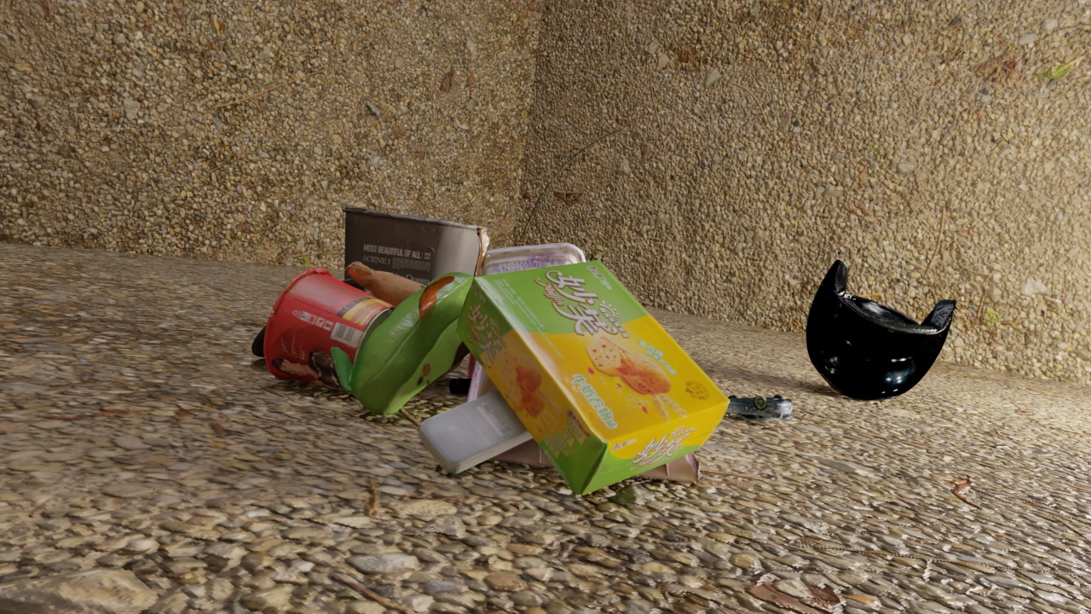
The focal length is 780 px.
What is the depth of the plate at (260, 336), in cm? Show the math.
Edge pixels: (252, 353), (357, 283)
Actual span ≈ 16.5 cm
Span in the image = √((357 - 252)² + (353 - 283)²) = 126 px
Distance from the camera = focal length × actual span / span in the image = 780 × 16.5 / 126 = 102.1 cm
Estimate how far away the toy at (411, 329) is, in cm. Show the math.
Edge pixels: (387, 272), (387, 415)
Actual span ≈ 15.6 cm
Span in the image = 415 - 272 = 143 px
Distance from the camera = focal length × actual span / span in the image = 780 × 15.6 / 143 = 85.1 cm
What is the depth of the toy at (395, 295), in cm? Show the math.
Edge pixels: (354, 261), (464, 356)
Actual span ≈ 18.5 cm
Span in the image = √((464 - 354)² + (356 - 261)²) = 145 px
Distance from the camera = focal length × actual span / span in the image = 780 × 18.5 / 145 = 99.5 cm
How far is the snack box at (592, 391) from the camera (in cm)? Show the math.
Edge pixels: (516, 272), (665, 464)
Actual span ≈ 22.0 cm
Span in the image = √((665 - 516)² + (464 - 272)²) = 243 px
Distance from the camera = focal length × actual span / span in the image = 780 × 22.0 / 243 = 70.6 cm
